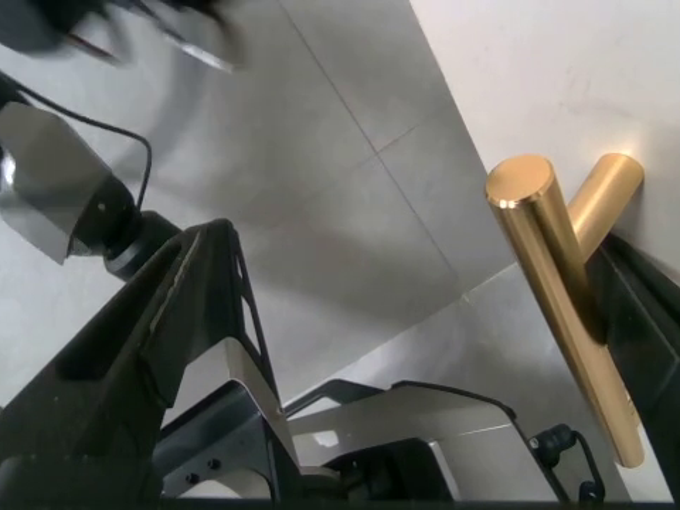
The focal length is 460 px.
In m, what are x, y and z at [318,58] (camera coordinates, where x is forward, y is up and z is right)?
(0.600, 0.255, -0.027)

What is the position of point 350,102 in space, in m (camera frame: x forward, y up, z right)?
(0.643, 0.212, 0.016)

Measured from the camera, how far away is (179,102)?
613mm

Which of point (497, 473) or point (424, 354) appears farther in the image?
point (424, 354)

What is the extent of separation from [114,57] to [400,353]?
2.514 ft

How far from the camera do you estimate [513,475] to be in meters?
0.500

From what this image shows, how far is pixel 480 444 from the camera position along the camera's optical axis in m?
0.535

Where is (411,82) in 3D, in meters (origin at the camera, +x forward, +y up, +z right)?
(0.637, 0.240, 0.101)

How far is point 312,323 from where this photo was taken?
93.9 cm

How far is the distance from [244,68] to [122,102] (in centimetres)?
16.3

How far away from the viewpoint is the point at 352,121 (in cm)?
66.1

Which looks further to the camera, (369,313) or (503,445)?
(369,313)

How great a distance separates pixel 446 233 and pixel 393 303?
198mm

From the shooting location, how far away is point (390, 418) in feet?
1.974

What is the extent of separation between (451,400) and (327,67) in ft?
1.519

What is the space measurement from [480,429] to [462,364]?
0.371 meters

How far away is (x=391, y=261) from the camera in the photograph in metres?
0.858

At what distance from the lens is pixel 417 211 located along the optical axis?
30.96 inches

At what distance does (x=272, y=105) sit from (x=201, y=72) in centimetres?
9.7

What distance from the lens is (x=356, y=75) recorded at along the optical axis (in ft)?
2.032

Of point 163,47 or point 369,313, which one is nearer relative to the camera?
point 163,47
